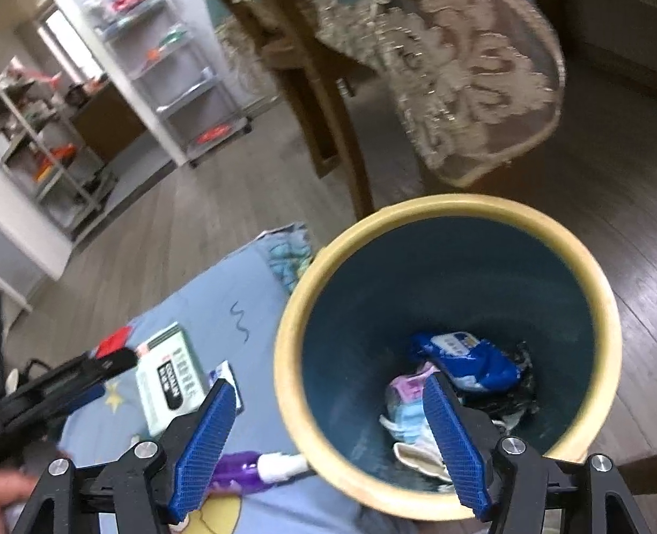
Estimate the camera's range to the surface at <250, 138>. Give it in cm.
From the lens, the surface at <250, 138> is about 135.5 cm away.
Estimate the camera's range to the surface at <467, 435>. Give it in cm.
From the lens, the surface at <467, 435> is about 7.7 cm away.
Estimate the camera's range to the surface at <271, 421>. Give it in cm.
From the lens, the surface at <271, 421> is about 24.5 cm away.
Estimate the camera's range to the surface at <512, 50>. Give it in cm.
From the lens, the surface at <512, 50> is about 15.2 cm away.
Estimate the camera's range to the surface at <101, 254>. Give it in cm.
From the lens, the surface at <101, 254> is about 136.6 cm away.
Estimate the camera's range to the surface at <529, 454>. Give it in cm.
From the lens, the surface at <529, 454> is about 6.2 cm away.
